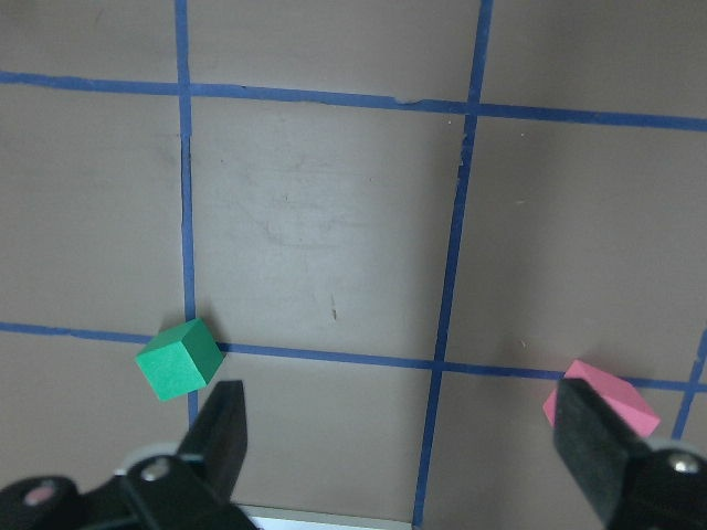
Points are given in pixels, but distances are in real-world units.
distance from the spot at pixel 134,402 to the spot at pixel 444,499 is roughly 13.4 in
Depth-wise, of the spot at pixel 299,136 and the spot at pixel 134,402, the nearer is the spot at pixel 299,136.
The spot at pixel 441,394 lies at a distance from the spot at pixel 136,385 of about 12.2 in.
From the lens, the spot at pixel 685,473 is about 3.7 in away.
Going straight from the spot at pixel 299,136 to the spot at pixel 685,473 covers 15.5 in.
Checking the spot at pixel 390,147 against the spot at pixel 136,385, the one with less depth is the spot at pixel 390,147.
